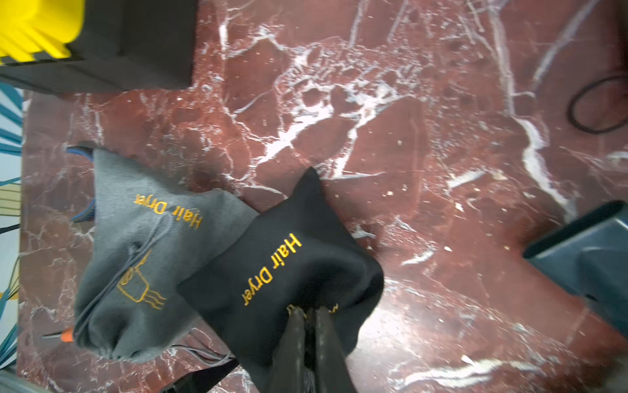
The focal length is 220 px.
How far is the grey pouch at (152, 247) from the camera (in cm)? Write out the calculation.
Physical span ≈ 20.3 cm
Edges: (115, 359), (175, 182)
Apparent span = √((175 − 115)² + (359 − 182)²) = 187 px
Depth = focal length × physical span ÷ apparent span = 220 × 20.3 ÷ 187 = 23.9 cm
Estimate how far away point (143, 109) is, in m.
0.340
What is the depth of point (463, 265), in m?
0.217
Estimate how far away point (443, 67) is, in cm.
22.3
